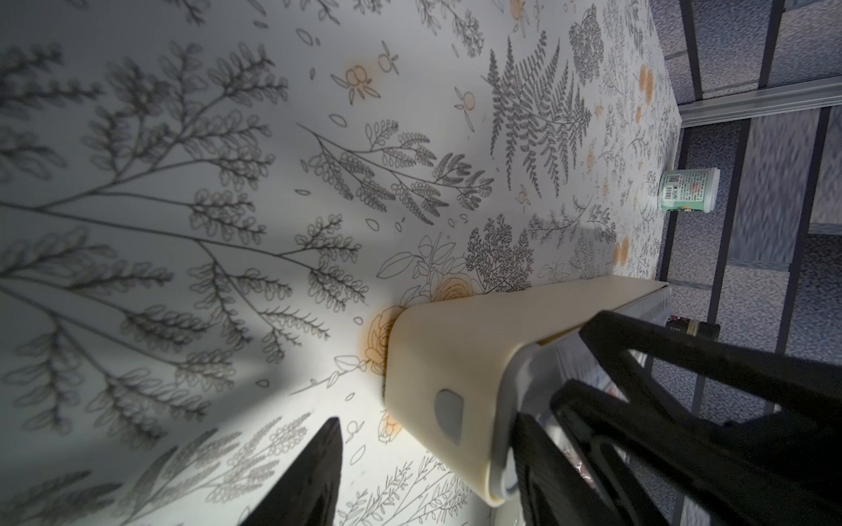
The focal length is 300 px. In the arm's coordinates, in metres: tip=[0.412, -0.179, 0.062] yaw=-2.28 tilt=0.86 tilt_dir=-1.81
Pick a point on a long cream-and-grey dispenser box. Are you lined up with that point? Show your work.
Long cream-and-grey dispenser box: pixel (454, 364)
Spot straight below the gripper: (357, 383)
Error right in the image ≈ 0.013 m
Error up in the image ≈ 0.016 m
Image right, in the arm's axes = (cos(yaw), sin(yaw)) = (cos(-2.28), sin(-2.28)) = (-0.651, -0.759)
Image up, in the arm's axes = (-sin(yaw), cos(yaw)) = (0.759, -0.651)
Move = error right × image right + error up × image up = 0.013 × (-0.651, -0.759) + 0.016 × (0.759, -0.651) = (0.004, -0.020) m
New position = tip + move = (0.412, -0.179) + (0.004, -0.020) = (0.416, -0.199) m
Distance to move = √(0.004² + (-0.020)²) = 0.02040 m
Lined up (within 0.02 m)? 0.02040 ≥ 0.02, so no
